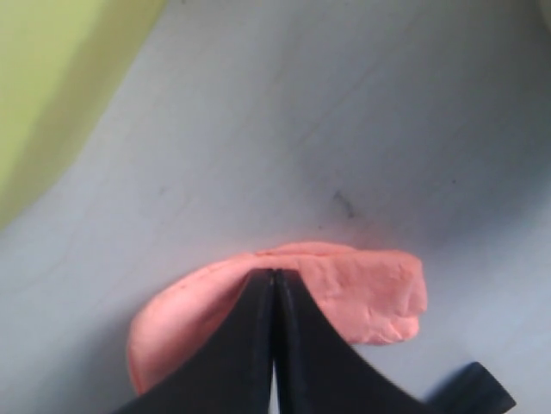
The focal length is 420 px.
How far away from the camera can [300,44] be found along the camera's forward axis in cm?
10.2

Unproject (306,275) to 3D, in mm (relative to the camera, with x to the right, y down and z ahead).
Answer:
(9, 24, 115)

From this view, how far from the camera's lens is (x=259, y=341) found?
3.13 inches

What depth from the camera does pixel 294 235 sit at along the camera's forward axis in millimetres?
117

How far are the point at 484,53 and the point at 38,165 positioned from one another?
11.4 centimetres

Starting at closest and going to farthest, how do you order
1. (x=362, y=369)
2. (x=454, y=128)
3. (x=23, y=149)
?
(x=362, y=369) → (x=23, y=149) → (x=454, y=128)

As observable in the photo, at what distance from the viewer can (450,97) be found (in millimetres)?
114

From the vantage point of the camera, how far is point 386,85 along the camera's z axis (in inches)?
4.31

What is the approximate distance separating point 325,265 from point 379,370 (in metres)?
0.048

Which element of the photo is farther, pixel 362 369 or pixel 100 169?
pixel 100 169

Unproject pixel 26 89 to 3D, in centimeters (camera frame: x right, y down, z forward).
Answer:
(-5.2, -2.1, 9.1)

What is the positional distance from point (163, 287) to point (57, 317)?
0.027 m

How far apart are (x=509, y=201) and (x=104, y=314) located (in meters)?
0.119

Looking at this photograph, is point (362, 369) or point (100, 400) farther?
point (100, 400)

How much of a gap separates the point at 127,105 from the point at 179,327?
0.057 metres

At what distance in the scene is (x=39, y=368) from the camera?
113 millimetres

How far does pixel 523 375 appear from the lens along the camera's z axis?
151mm

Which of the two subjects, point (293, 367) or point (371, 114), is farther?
point (371, 114)

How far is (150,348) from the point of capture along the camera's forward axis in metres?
0.111

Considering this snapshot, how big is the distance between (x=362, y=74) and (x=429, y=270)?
0.206ft

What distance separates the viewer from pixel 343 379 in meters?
0.067

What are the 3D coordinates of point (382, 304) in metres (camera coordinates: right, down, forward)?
(0.031, 0.033, 0.120)

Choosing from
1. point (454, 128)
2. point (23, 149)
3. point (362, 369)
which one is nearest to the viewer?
point (362, 369)
